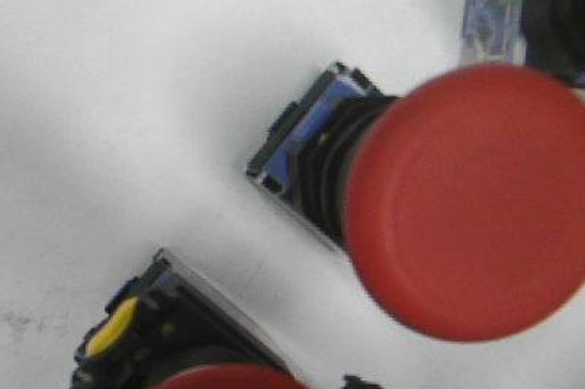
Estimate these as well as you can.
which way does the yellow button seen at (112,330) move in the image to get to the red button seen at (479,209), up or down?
Up
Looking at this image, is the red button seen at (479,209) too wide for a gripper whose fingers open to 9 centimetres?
No
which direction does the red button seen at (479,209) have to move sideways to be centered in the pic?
Left
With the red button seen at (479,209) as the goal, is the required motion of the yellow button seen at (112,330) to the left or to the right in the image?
Right
